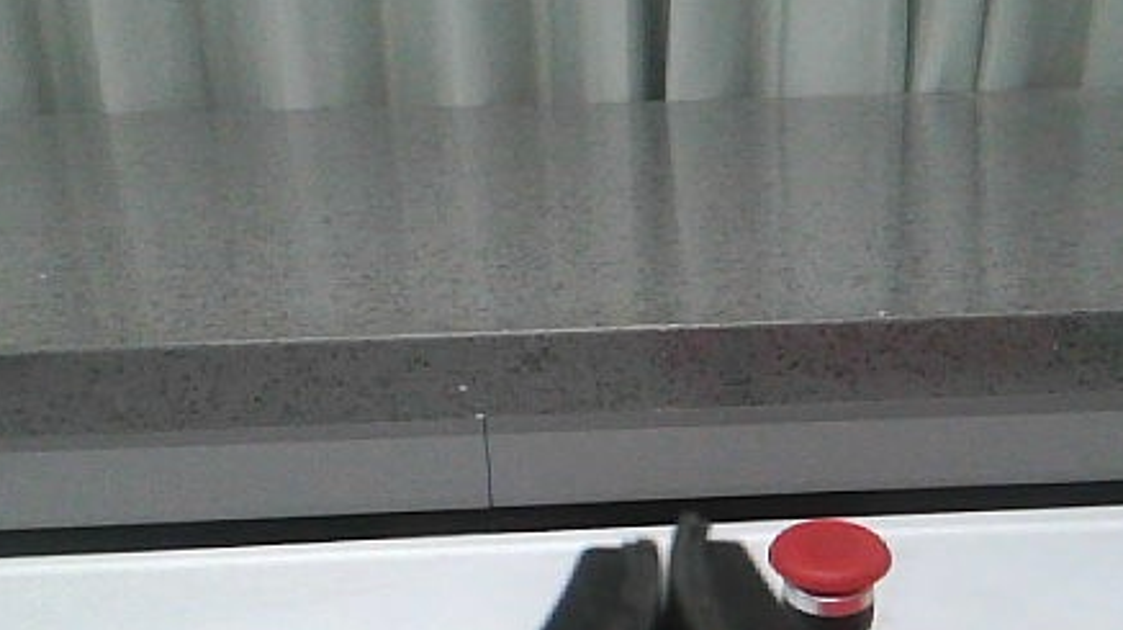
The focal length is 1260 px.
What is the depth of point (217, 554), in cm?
56.3
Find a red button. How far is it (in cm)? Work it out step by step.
Location: (826, 556)
Edges: (769, 558), (890, 558)
Apparent size = 890 - 769 = 121 px
Actual size ≈ 3.8 cm
Distance from the camera = focal length * actual size / apparent size = 1260 * 3.8 / 121 = 39.6 cm
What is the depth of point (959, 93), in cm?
107.1
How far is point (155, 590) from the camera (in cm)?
53.6
